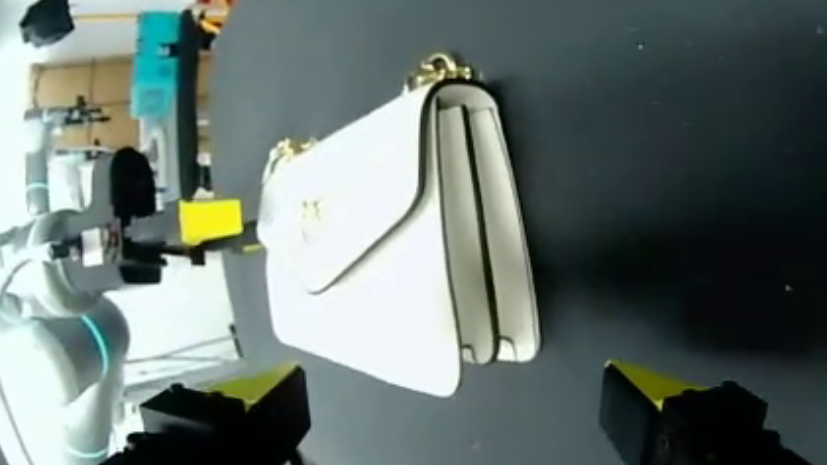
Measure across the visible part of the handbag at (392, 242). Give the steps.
True size ≈ 13.1 cm
Opposite edges: (370, 113), (418, 391)
Size in pixels = √((418 - 370)² + (391 - 113)²) = 282 px
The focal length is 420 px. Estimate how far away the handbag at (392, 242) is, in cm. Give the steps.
Distance from the camera = focal length × true size / size in pixels = 420 × 13.1 / 282 = 19.5 cm
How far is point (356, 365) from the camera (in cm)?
21.1
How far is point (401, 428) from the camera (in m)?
0.30
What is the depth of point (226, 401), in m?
0.08
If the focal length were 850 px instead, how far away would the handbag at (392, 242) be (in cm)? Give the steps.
Distance from the camera = focal length × true size / size in pixels = 850 × 13.1 / 282 = 39.5 cm
